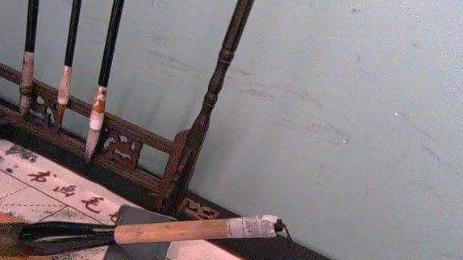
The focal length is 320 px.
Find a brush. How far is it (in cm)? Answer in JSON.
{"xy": [98, 107], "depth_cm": 30.3}
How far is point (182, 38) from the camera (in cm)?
39.2
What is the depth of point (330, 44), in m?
0.349
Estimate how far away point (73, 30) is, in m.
0.287
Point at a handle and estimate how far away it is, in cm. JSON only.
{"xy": [256, 226], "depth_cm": 20.6}
